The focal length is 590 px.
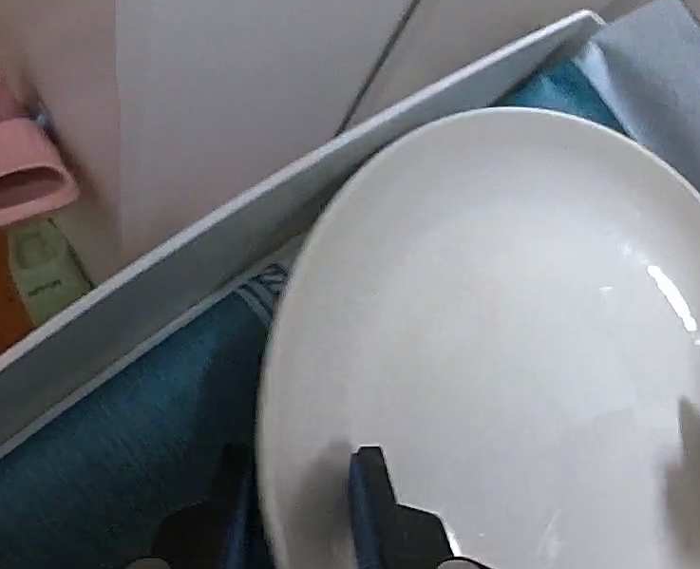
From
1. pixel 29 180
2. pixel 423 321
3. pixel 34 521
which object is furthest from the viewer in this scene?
pixel 29 180

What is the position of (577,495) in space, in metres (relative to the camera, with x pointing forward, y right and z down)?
(0.146, 0.064, 0.057)

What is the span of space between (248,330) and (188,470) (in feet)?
0.116

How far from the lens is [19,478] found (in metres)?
0.104

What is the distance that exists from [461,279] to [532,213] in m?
0.031

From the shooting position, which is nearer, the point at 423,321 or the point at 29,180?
the point at 423,321

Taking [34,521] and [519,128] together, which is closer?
[34,521]

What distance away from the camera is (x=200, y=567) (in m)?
0.074

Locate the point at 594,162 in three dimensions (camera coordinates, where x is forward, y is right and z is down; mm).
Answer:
(159, 72, -36)

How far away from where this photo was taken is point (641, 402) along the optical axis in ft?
0.528

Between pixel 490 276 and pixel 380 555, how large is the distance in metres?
0.090

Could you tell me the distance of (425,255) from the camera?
5.61 inches

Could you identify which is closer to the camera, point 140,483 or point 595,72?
point 140,483

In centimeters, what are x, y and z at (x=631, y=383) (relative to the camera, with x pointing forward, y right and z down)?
(16.1, 8.6, 2.9)

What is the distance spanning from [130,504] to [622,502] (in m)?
0.135

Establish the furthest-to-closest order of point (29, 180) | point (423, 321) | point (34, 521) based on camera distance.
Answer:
point (29, 180), point (423, 321), point (34, 521)

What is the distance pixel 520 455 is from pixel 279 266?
0.261ft

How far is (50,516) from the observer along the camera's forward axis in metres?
0.104

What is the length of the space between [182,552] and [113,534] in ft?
0.140

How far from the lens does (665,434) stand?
16.1 cm

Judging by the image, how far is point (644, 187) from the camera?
0.163m

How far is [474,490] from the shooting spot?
0.450 feet

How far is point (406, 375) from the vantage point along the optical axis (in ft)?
0.449
